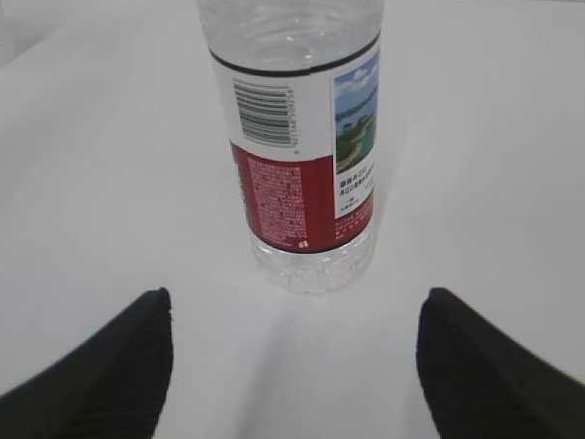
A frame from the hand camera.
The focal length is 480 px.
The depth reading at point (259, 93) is 16.7 centimetres.
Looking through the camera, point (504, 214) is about 27.8 centimetres away.
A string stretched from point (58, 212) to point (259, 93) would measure 20.4 centimetres.
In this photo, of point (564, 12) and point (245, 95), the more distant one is point (564, 12).
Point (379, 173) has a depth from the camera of 31.1 centimetres.
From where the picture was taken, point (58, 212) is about 31.1 centimetres away.
